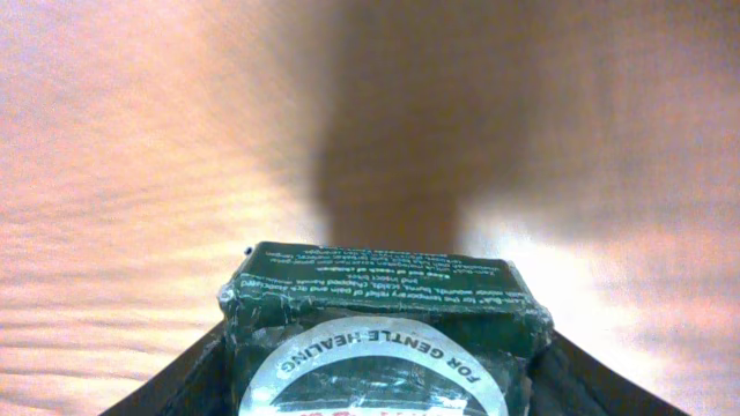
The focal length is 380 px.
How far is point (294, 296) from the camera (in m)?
0.07
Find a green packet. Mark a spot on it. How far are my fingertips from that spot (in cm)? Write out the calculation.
Where the fingertips would meet: at (365, 344), depth ≈ 9.5 cm
Green packet: at (376, 333), depth ≈ 6.9 cm
Forward = object depth − fingertip depth = 6.9 − 9.5 = -2.6 cm
Right of the fingertips ≈ 0.2 cm
Down from the fingertips ≈ -1.1 cm
Distance = √(forward² + right² + down²) = √((-2.6)² + 0.2² + (-1.1)²) = 2.8 cm
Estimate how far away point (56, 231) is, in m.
0.16
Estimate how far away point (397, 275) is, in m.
0.08
